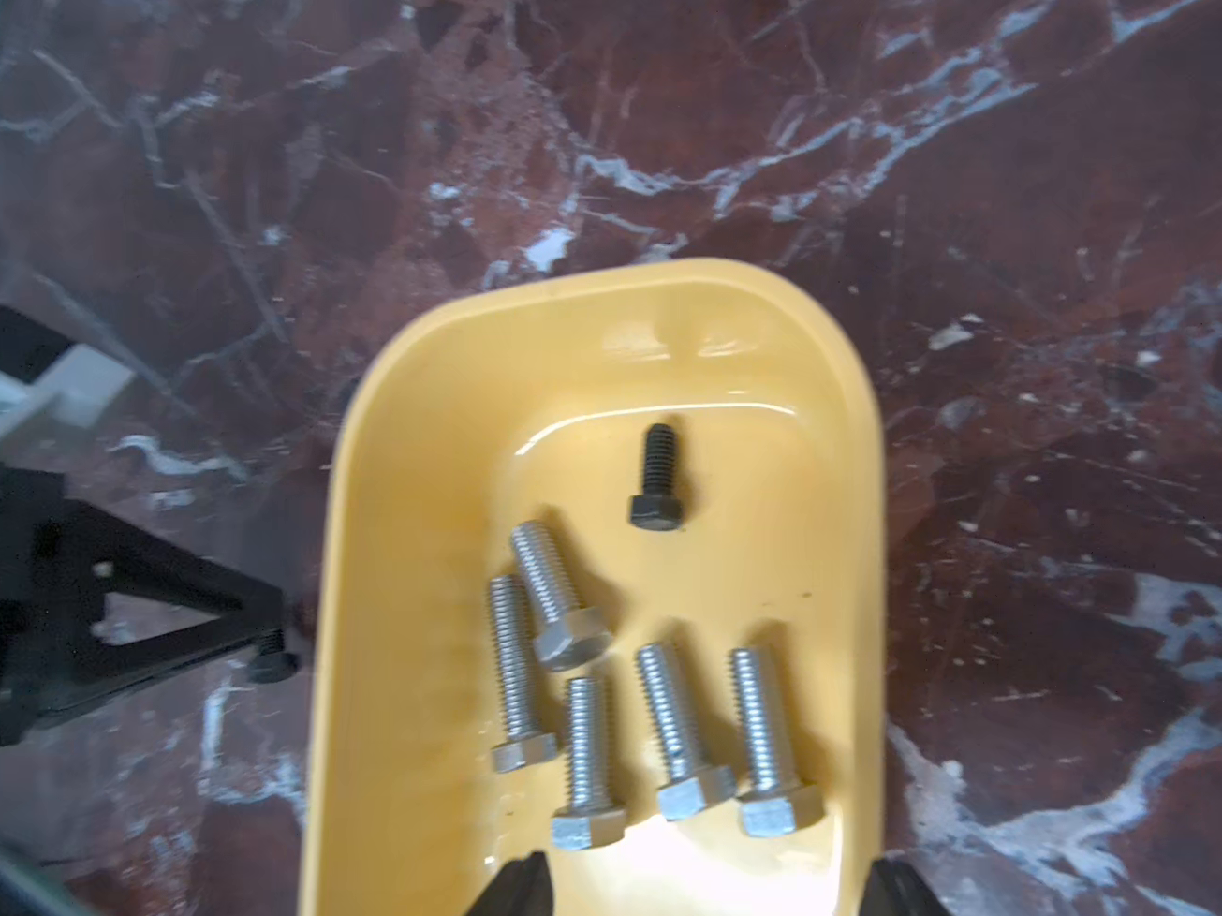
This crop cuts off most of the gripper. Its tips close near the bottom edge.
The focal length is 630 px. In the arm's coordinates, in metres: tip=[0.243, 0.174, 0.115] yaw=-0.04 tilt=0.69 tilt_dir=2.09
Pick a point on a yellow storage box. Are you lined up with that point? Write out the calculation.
Yellow storage box: pixel (406, 738)
Going straight down, the gripper lands at: (842, 741)
Gap right in the image ~ -0.140 m
Gap up in the image ~ -0.004 m
Image right, in the arm's axes = (cos(yaw), sin(yaw)) = (cos(-0.04), sin(-0.04)) = (0.999, -0.040)
Image up, in the arm's axes = (-sin(yaw), cos(yaw)) = (0.040, 0.999)
Move = gap right * image right + gap up * image up = -0.140 * (0.999, -0.040) + (-0.004) * (0.040, 0.999) = (-0.140, 0.002) m
New position = tip + move = (0.243, 0.174) + (-0.140, 0.002) = (0.103, 0.176) m
Length of the move = sqrt((-0.140)**2 + 0.002**2) = 0.140 m
Lined up (within 0.02 m)? 0.140 >= 0.02, so no
